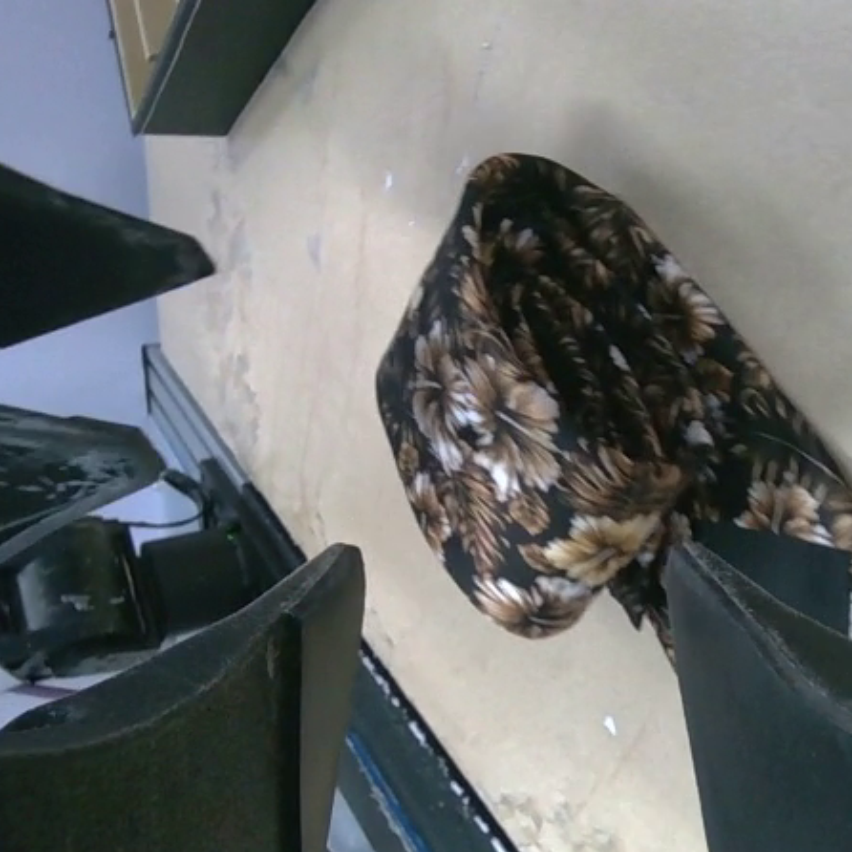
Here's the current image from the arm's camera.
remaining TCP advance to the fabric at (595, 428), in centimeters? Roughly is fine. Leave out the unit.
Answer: 2
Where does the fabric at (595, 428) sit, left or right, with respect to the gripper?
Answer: right
